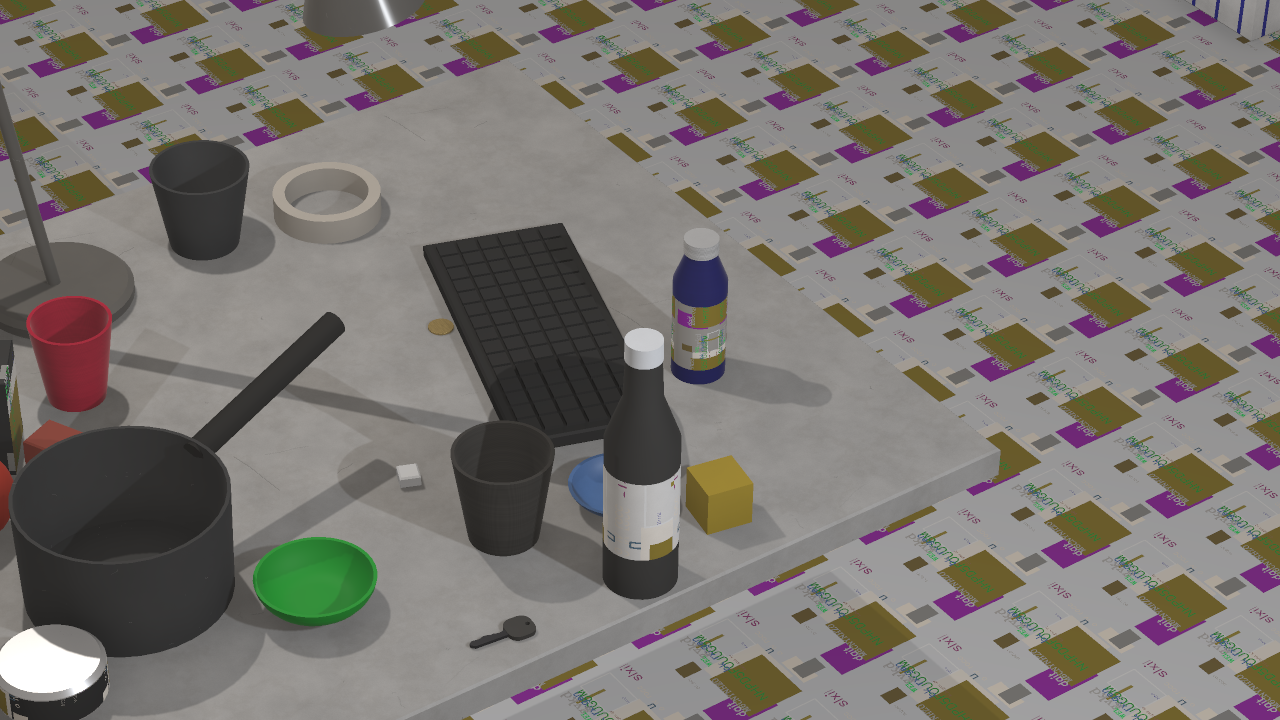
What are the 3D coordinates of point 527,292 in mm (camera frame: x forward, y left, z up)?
(2932, 98, 59)

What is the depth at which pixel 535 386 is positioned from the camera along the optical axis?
2823mm

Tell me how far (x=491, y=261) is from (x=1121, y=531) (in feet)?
4.274

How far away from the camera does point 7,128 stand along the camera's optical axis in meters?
2.840

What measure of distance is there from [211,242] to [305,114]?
5.863 ft

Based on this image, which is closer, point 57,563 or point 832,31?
point 57,563

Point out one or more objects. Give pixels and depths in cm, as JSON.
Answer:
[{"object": "cup", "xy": [201, 196], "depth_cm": 293.8}]

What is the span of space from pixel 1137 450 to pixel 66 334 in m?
1.727

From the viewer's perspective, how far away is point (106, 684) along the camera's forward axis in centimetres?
252.0

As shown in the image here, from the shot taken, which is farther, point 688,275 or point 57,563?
point 688,275

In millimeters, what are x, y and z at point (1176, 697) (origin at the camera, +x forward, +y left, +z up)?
(3788, -606, -382)

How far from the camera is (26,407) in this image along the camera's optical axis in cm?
281.7

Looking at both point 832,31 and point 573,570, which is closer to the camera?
point 573,570

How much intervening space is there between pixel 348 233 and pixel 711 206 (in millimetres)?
1601

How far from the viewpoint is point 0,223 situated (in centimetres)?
451.8

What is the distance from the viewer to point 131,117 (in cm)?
473.5

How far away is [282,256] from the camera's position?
300.0cm

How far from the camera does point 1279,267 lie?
447.5cm
